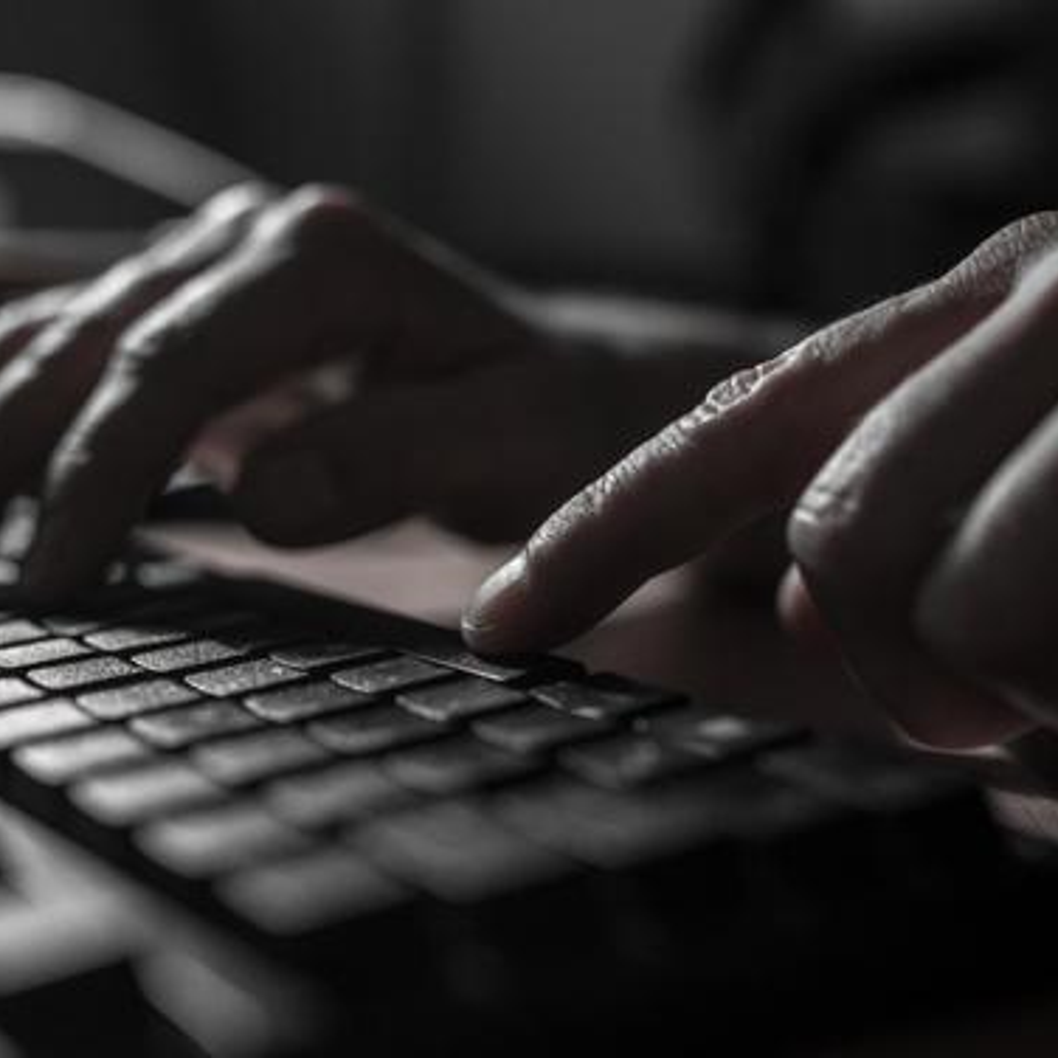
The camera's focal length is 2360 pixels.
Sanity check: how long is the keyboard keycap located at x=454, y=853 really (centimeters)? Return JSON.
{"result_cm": 1.6}
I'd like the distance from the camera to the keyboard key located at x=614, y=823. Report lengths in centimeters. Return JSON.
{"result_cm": 18.9}
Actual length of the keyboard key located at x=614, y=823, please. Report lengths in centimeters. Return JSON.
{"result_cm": 1.9}
